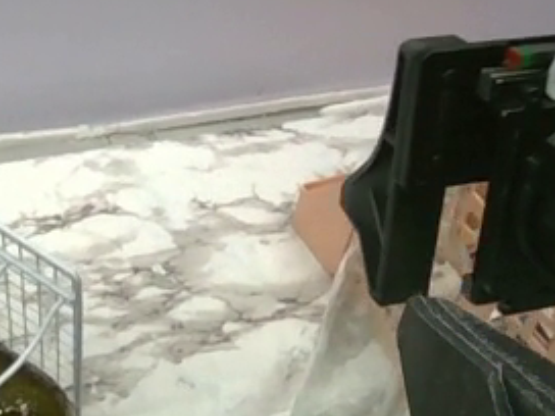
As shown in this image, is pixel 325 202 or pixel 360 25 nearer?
pixel 325 202

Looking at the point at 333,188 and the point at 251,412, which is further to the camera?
the point at 333,188

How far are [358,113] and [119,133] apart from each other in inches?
9.11

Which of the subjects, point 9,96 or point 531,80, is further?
point 9,96

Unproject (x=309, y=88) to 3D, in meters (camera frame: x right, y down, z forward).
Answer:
(0.028, -0.115, 0.860)

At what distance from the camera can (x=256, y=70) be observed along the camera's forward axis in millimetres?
818

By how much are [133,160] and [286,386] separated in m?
0.25

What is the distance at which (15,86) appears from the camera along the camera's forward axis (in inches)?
28.33

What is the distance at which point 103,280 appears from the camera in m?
0.65

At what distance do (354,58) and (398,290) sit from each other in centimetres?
55.8

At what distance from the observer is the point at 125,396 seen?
0.58 m

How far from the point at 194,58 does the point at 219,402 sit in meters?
0.33

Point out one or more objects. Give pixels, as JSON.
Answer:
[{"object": "clear bottle", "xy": [347, 392]}]

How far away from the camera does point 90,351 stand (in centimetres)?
60.0

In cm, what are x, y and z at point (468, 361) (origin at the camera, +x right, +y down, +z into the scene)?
(2.5, 2.0, 12.0)

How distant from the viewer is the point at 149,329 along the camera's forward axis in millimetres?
623

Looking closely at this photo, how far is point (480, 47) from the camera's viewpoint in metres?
0.29

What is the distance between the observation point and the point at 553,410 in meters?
0.10
